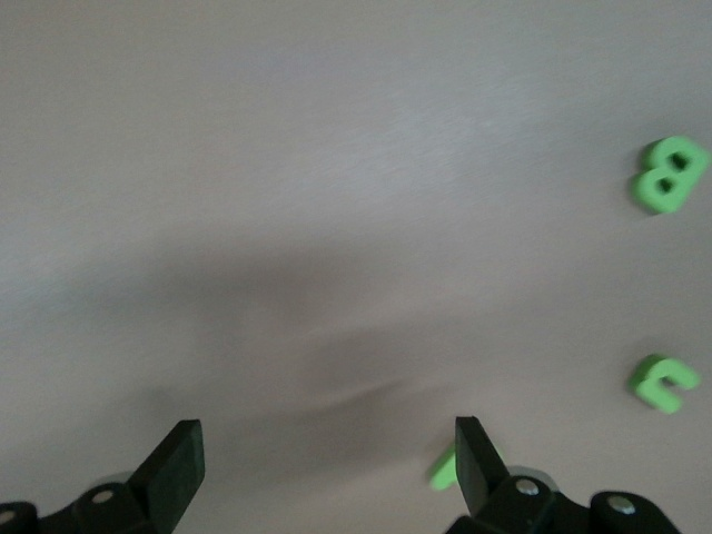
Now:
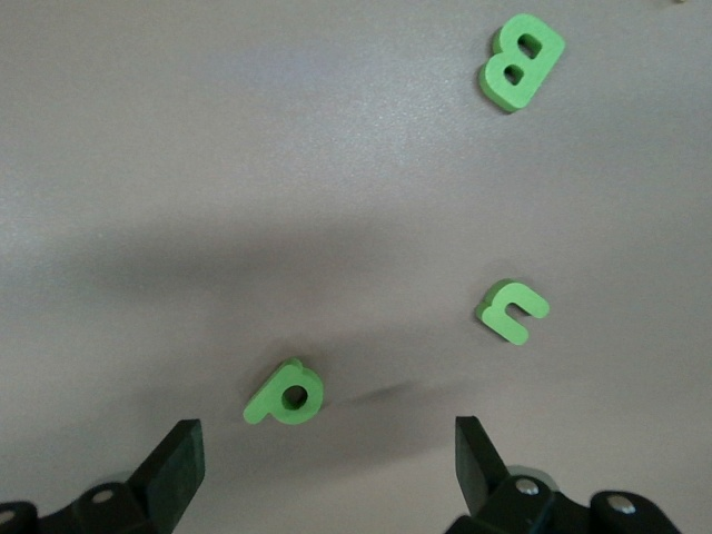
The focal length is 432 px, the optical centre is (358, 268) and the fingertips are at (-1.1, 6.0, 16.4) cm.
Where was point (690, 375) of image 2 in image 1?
out of view
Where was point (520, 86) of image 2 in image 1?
[670, 194]
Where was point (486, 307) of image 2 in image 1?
[641, 381]
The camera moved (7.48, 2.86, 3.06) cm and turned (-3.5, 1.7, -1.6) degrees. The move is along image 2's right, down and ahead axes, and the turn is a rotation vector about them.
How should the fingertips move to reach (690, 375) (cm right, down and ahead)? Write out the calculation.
Match in image 1: out of view, so can't triangulate
Estimated depth ≈ 20.2 cm
Right of the camera ≈ 15.7 cm
Down from the camera ≈ 5.1 cm
From the fingertips = (right, down, depth) - fingertips = (15.7, 5.1, 20.2) - (-1.1, 6.0, 16.4) = (16.8, -0.9, 3.8) cm
Between the fingers? no
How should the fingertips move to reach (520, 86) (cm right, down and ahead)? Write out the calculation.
Match in image 1: (670, 194)
Lens distortion: small
With the camera's turn undone = (670, 194) rotated by (3.5, -1.7, 1.6) degrees = (657, 177)
Shift in x = 657 - 520 = 137 px
Pixels from centre = 657 - 358 = 299 px
Depth = (focal length × move right - pixels from centre × move ahead) / shift = (432 × 7.48 - 299 × 3.06) / 137 = (3231.36 - 914.94) / 137 = 2316.42 / 137 = 16.9 cm
Right of the camera = (x - centre x) × depth / focal length = (520 - 358) × 16.9 / 432 = 6.3 cm
Down from the camera = (y - centre y) × depth / focal length = (86 - 268) × 16.9 / 432 = -7.1 cm
From the fingertips = (right, down, depth) - fingertips = (6.3, -7.1, 16.9) - (-1.1, 6.0, 16.4) = (7.4, -13.1, 0.5) cm
Between the fingers? no
